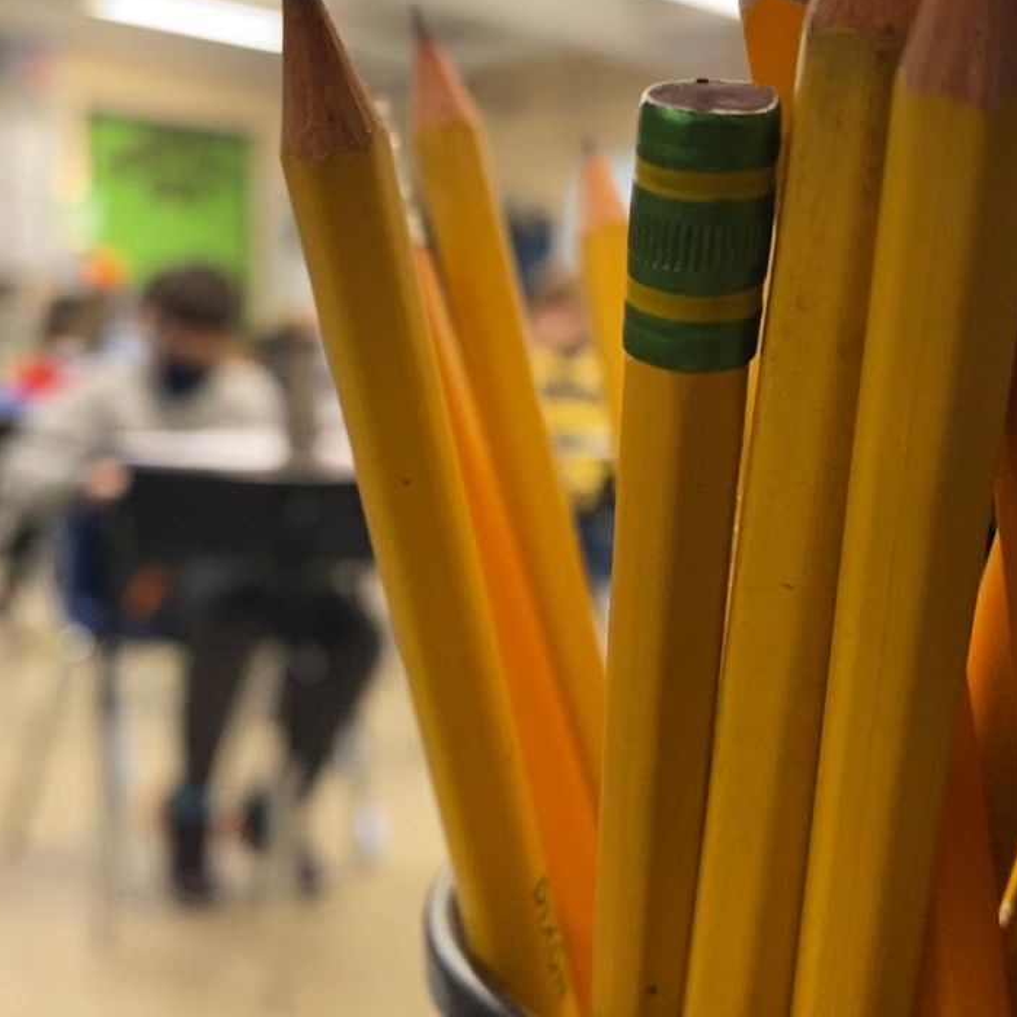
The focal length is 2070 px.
Find the distance between the pencil holder cup and the camera. Report lengths in centimeters. Round it. 14 cm.
Based on this photo, what's the distance between the pencil holder cup located at (456, 962) and the pencil located at (508, 386), in centimeters? Round it. 4 cm.
In this picture, how far from the camera is the pencil located at (508, 386), in centimeters? Round it. 15 cm.
